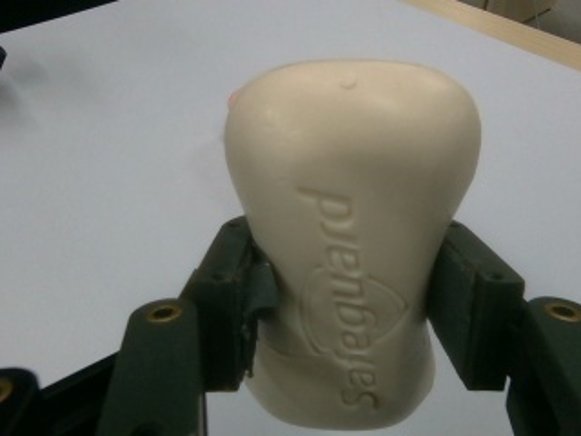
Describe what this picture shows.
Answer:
A gripper with dark jaws holds a cream bar of Safeguard soap by its narrow middle above a pale, smooth surface.
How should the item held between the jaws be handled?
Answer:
Grip it gently but firmly at its narrow middle, since soap can be slippery and easily dented.
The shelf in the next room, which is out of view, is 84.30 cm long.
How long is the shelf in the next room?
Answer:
The shelf in the next room is 84.30 cm long.
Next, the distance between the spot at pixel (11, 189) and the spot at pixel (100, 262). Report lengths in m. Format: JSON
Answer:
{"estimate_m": 0.111}
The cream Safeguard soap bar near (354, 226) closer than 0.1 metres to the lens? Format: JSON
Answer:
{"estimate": true}
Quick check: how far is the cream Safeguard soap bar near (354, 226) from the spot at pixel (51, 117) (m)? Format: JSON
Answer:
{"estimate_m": 0.366}
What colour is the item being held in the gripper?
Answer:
Cream
